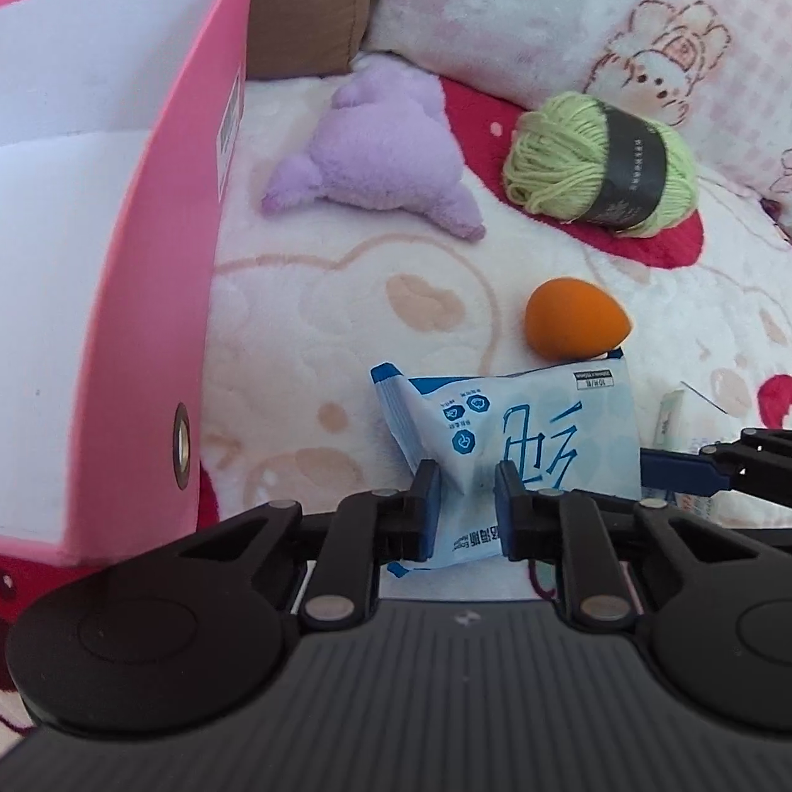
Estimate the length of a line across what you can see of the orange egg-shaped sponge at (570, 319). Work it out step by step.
Physical span ≈ 4.9 cm
Edges: (521, 326), (625, 312)
Span in the image = √((625 − 521)² + (326 − 312)²) = 105 px
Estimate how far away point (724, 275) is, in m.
0.32
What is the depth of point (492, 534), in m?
0.16
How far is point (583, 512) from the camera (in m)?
0.09
